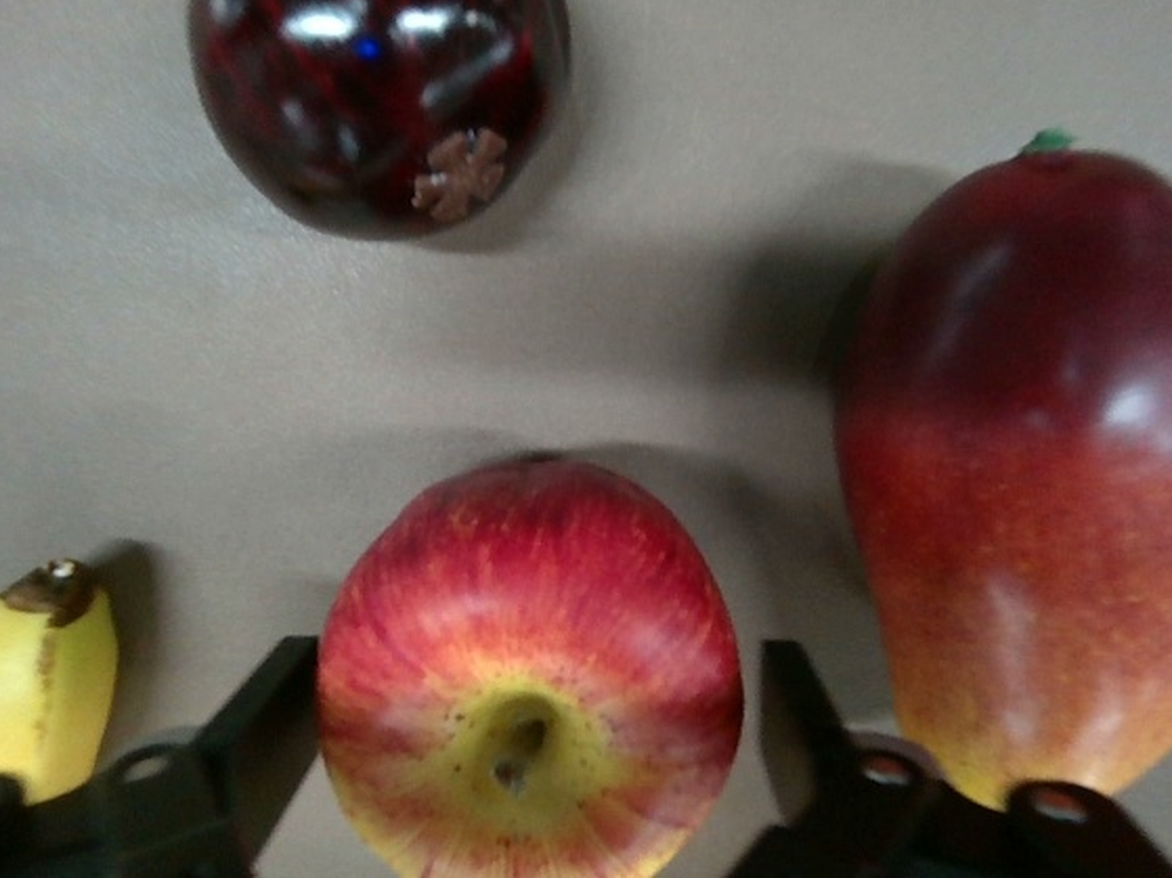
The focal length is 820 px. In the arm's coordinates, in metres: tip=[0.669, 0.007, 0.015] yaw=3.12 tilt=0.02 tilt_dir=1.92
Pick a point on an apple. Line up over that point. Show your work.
Apple: pixel (527, 669)
Going straight down, the gripper lands at: (540, 691)
Gap right in the picture ≈ 0.001 m
Gap up in the picture ≈ 0.027 m
Picture right, in the arm's axes = (cos(yaw), sin(yaw)) = (cos(3.12), sin(3.12)) = (-1.000, 0.022)
Picture up, in the arm's axes = (-sin(yaw), cos(yaw)) = (-0.022, -1.000)
Move = gap right × picture right + gap up × picture up = 0.001 × (-1.000, 0.022) + 0.027 × (-0.022, -1.000) = (-0.002, -0.027) m
Target = tip + move = (0.669, 0.007) + (-0.002, -0.027) = (0.667, -0.020) m
Length of the move = √((-0.002)² + (-0.027)²) = 0.027 m
Lined up before the move (within 0.02 m)? 0.027 ≥ 0.02, so no
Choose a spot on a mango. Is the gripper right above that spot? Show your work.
Mango: pixel (1047, 480)
Going straight down, the gripper lands at: (540, 691)
Gap right in the picture ≈ 0.078 m
Gap up in the picture ≈ 0.051 m
Picture right, in the arm's axes = (cos(yaw), sin(yaw)) = (cos(3.12), sin(3.12)) = (-1.000, 0.022)
Picture up, in the arm's axes = (-sin(yaw), cos(yaw)) = (-0.022, -1.000)
Move = gap right × picture right + gap up × picture up = 0.078 × (-1.000, 0.022) + 0.051 × (-0.022, -1.000) = (-0.079, -0.049) m
Target = tip + move = (0.669, 0.007) + (-0.079, -0.049) = (0.590, -0.042) m
Length of the move = √((-0.079)² + (-0.049)²) = 0.093 m
Lined up (within 0.02 m)? 0.093 ≥ 0.02, so no
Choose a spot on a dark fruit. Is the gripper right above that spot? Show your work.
Dark fruit: pixel (378, 49)
Going straight down, the gripper lands at: (540, 691)
Gap right in the picture ≈ -0.019 m
Gap up in the picture ≈ 0.116 m
Picture right, in the arm's axes = (cos(yaw), sin(yaw)) = (cos(3.12), sin(3.12)) = (-1.000, 0.022)
Picture up, in the arm's axes = (-sin(yaw), cos(yaw)) = (-0.022, -1.000)
Move = gap right × picture right + gap up × picture up = -0.019 × (-1.000, 0.022) + 0.116 × (-0.022, -1.000) = (0.016, -0.116) m
Target = tip + move = (0.669, 0.007) + (0.016, -0.116) = (0.685, -0.109) m
Length of the move = √(0.016² + (-0.116)²) = 0.117 m
Lined up (within 0.02 m)? 0.117 ≥ 0.02, so no
